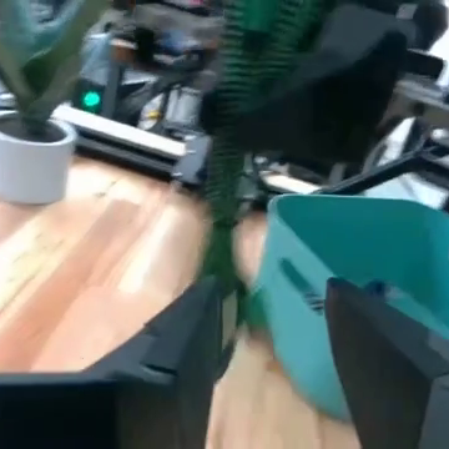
I'm the arm. In my wrist camera, how far is the potted plant above or below where I'm pointing? (Unit: centimetres) Format: JSON Use signs: + is up. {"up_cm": 8.6}
Distance, please: fingertips to the teal plastic tub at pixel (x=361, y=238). (Unit: centimetres) Format: JSON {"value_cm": 39.3}
Tell me the sideways distance I'd have to cover to line up with the potted plant. (Unit: centimetres) Format: JSON Count right as positive. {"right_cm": -22.5}
What's the forward offset of the potted plant from the fingertips along the tool axis? (Unit: centimetres) Format: JSON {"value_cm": 33.2}
